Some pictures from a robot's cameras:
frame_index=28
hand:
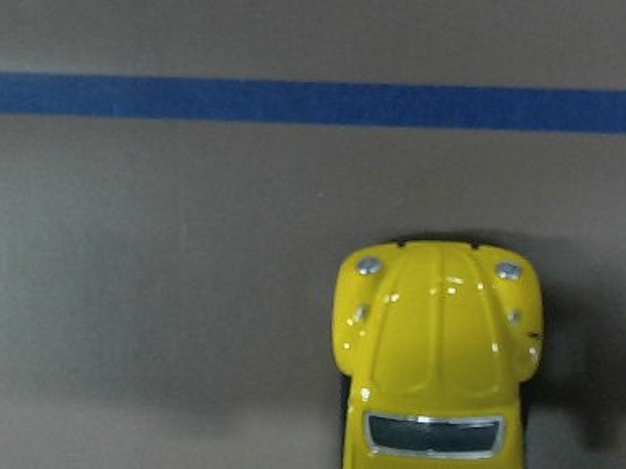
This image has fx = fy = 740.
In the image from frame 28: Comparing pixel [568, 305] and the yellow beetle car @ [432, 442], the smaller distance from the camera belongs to the yellow beetle car @ [432, 442].
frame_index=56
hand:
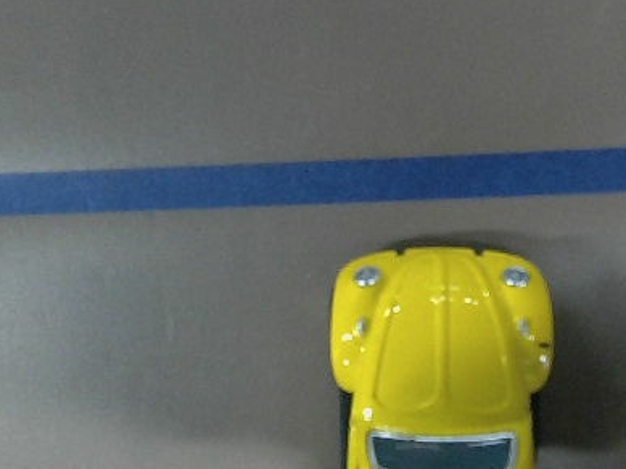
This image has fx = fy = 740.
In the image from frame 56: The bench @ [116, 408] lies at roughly 19.5cm from the camera.
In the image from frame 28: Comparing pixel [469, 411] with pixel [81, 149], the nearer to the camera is pixel [469, 411].
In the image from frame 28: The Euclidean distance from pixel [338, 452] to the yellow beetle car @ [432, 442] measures 4.5cm.
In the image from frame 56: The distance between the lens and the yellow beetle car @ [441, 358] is 15.4cm.
